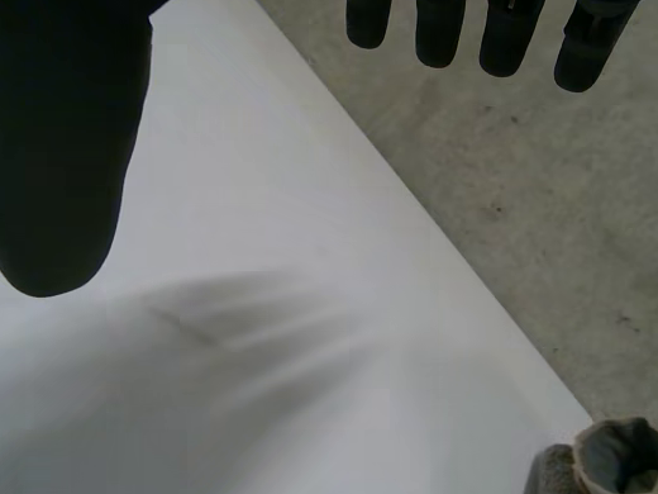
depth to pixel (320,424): 0.258 m
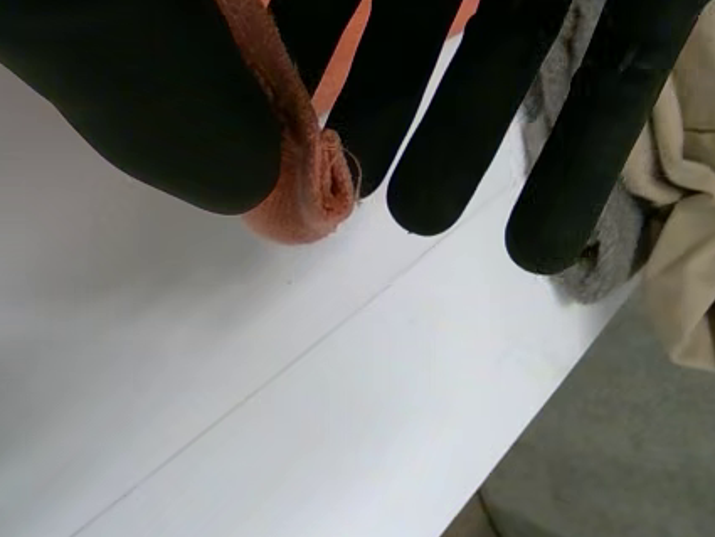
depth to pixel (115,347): 0.231 m
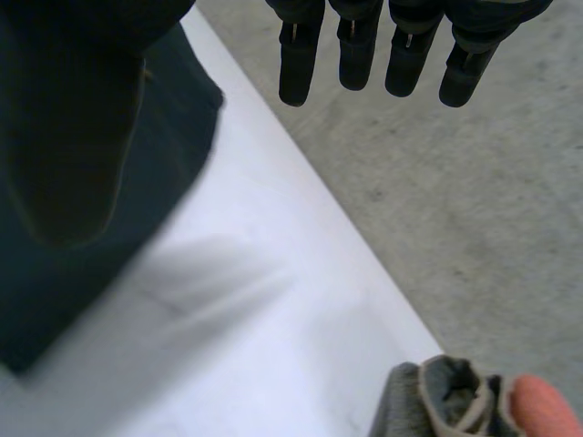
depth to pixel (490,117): 0.595 m
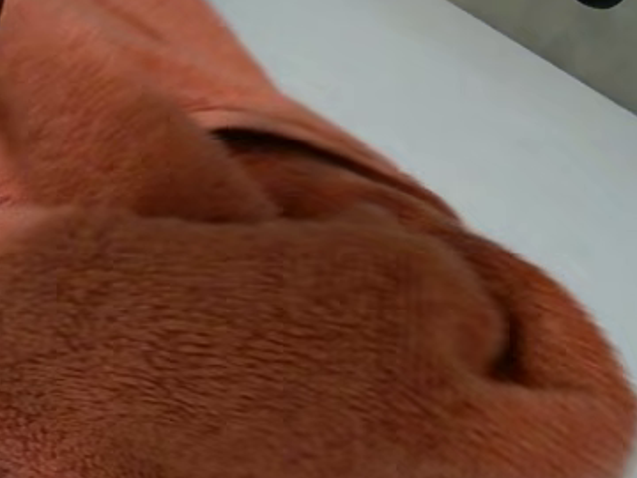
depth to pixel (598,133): 0.565 m
